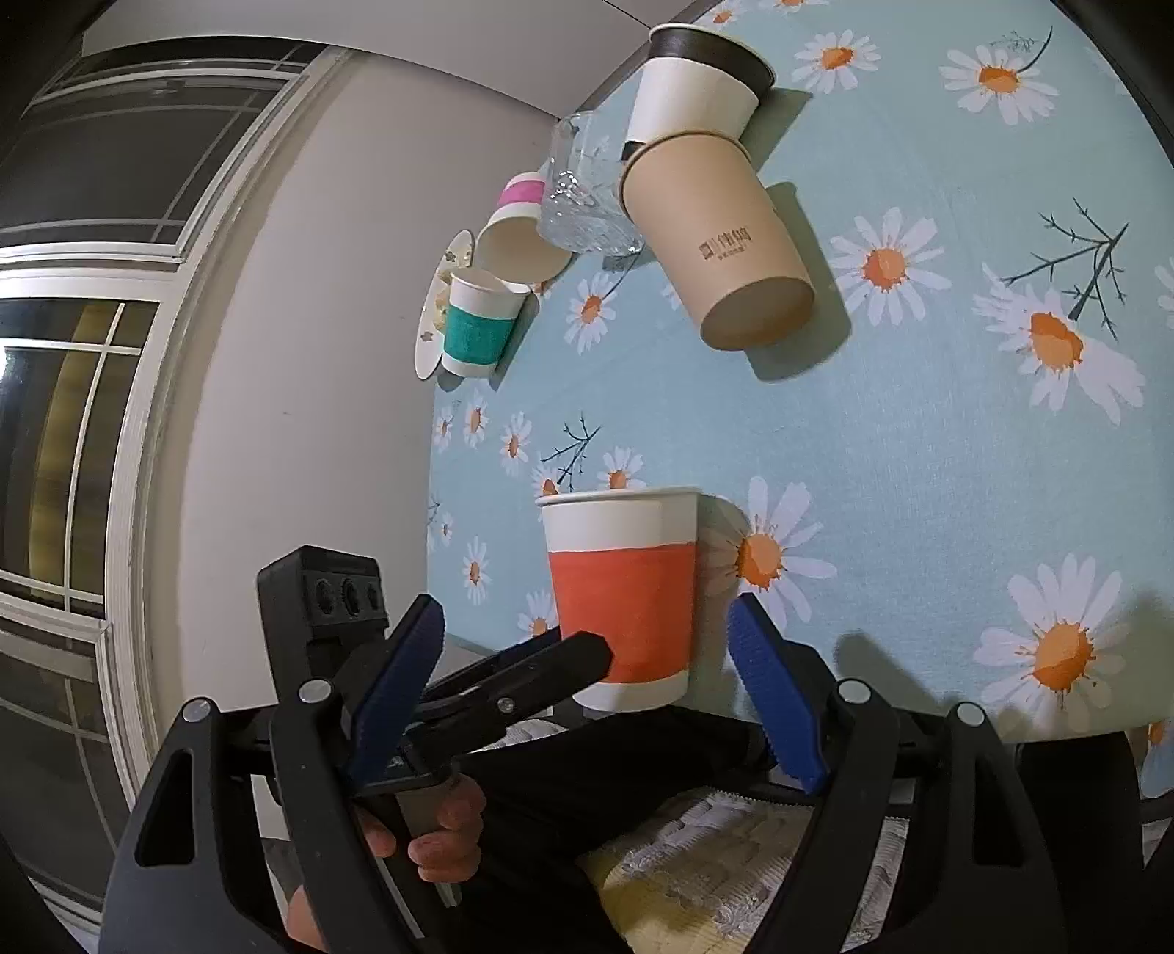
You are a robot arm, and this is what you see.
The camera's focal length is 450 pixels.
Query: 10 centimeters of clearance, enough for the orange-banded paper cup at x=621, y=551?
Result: Yes.
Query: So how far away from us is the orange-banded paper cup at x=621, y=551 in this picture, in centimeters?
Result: About 16.8 centimeters.
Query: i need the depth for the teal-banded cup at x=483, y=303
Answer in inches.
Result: About 14.0 inches.
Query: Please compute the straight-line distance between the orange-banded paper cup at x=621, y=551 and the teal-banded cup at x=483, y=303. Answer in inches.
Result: About 11.0 inches.
